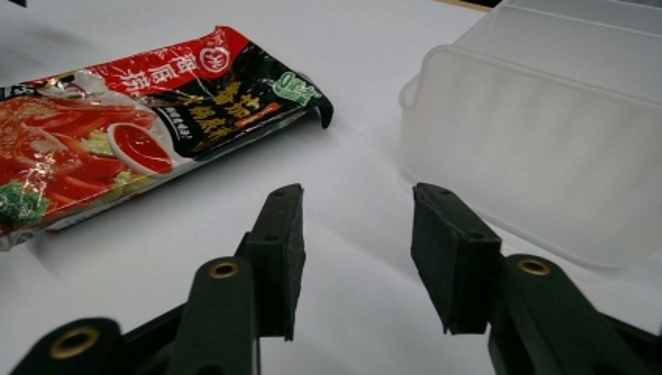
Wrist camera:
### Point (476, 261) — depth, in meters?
From the look of it, point (476, 261) is 0.07 meters from the camera.

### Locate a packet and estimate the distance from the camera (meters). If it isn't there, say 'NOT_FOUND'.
(133, 133), 0.20 meters

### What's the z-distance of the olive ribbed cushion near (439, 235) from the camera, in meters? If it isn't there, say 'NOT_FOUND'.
NOT_FOUND

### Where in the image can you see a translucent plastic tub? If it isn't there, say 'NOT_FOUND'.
(539, 133)

